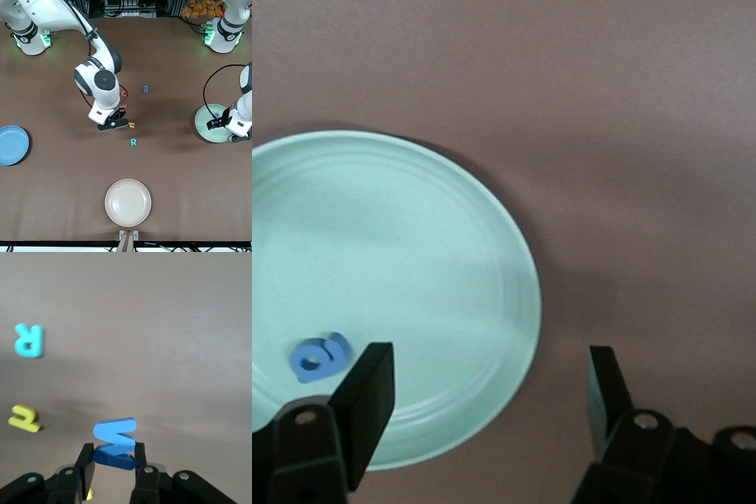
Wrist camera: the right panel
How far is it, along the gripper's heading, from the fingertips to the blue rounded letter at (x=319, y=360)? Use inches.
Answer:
5.2 in
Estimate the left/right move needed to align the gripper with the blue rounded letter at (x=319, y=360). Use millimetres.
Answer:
108 mm to the left
